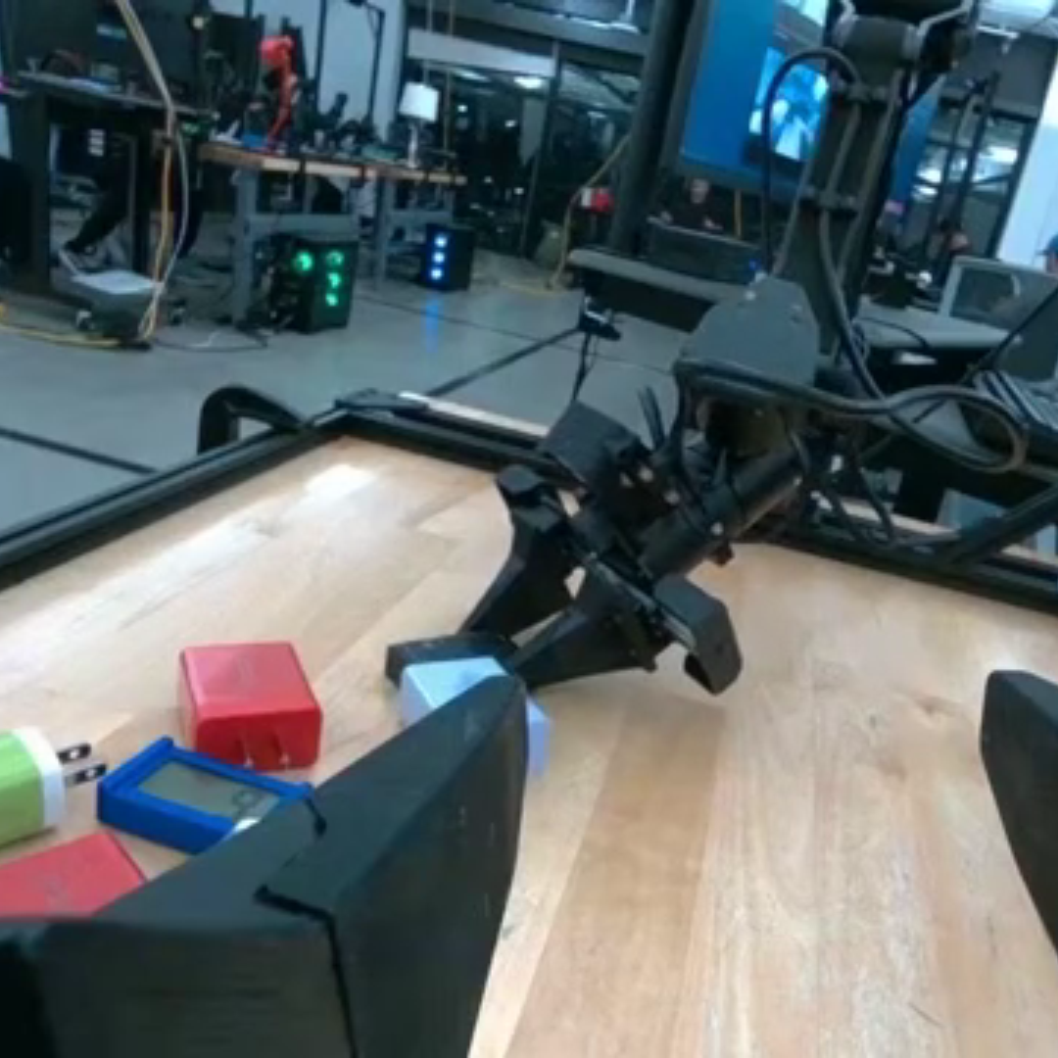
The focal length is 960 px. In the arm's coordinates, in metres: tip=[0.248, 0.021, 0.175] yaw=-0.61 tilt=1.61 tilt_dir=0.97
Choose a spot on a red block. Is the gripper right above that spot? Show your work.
Red block: pixel (248, 700)
Where the gripper would land: below the image
Gap right in the image ≈ -0.142 m
Gap up in the image ≈ 0.230 m
Image right, in the arm's axes = (cos(yaw), sin(yaw)) = (cos(-0.61), sin(-0.61)) = (0.820, -0.573)
Image up, in the arm's axes = (-sin(yaw), cos(yaw)) = (0.573, 0.820)
Move = gap right × image right + gap up × image up = -0.142 × (0.820, -0.573) + 0.230 × (0.573, 0.820) = (0.015, 0.270) m
New position = tip + move = (0.248, 0.021) + (0.015, 0.270) = (0.263, 0.291) m
Length of the move = √(0.015² + 0.270²) = 0.270 m
Lined up (within 0.02 m)? 0.270 ≥ 0.02, so no
